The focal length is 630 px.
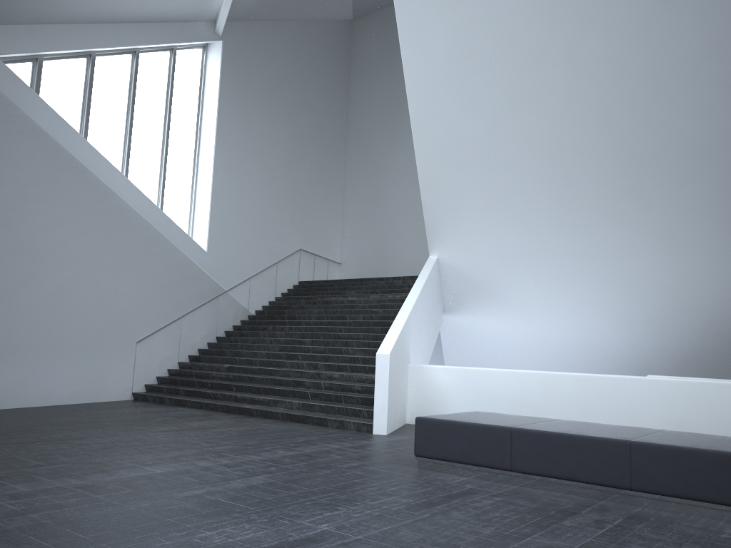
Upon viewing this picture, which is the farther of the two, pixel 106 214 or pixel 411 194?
pixel 411 194

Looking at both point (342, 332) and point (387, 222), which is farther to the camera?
point (387, 222)

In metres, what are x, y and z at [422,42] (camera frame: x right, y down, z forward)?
(1.02, -4.15, 11.35)

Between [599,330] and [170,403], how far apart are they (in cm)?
942

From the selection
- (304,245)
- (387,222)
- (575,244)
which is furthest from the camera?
(387,222)

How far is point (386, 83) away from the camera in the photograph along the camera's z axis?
24.3 metres

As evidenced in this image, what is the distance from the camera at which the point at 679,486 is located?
544 cm

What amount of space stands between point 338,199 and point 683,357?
14.4 m

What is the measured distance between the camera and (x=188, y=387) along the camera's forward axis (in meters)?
14.1

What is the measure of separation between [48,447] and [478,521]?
522 cm

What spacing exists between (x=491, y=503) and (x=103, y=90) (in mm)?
12593

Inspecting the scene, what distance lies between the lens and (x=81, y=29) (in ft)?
41.8

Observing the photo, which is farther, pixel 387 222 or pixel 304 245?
pixel 387 222

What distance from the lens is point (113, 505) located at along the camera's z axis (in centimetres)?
488

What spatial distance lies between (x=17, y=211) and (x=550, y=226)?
1005cm

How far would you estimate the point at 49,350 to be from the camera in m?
12.0

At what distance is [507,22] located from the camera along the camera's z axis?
10.1 m

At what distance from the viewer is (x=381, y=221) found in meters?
23.6

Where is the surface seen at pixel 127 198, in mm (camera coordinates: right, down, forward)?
(-5237, -1657, 13925)

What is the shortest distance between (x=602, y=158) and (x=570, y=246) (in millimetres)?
2420

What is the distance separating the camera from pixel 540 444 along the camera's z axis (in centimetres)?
622

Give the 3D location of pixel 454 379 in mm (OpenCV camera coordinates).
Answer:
(1568, 1870, 11167)

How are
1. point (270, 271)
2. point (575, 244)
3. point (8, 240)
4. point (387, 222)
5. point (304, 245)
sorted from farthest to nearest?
point (387, 222)
point (304, 245)
point (270, 271)
point (575, 244)
point (8, 240)
